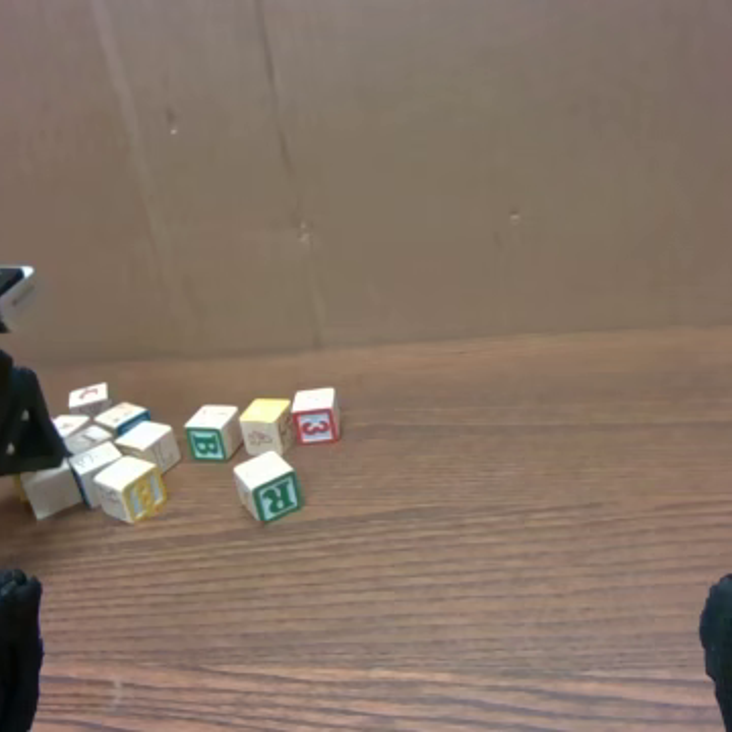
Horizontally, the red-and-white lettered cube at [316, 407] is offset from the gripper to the left.
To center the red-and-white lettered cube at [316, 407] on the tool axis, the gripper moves 5.5 cm to the left and 15.9 cm down.
